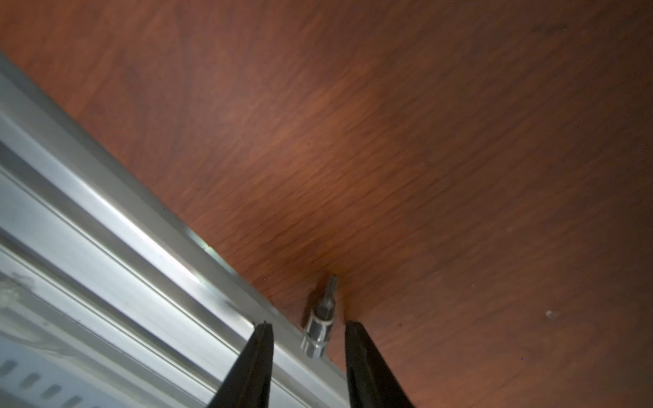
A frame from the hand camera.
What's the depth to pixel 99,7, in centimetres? Estimated at 5.5cm.
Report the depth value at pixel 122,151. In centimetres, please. 6.9cm or so.
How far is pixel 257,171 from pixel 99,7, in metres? approx 0.052m
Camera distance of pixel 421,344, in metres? Around 0.110m.
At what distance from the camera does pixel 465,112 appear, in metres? Somewhere near 0.072m.
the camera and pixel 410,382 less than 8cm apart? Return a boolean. false
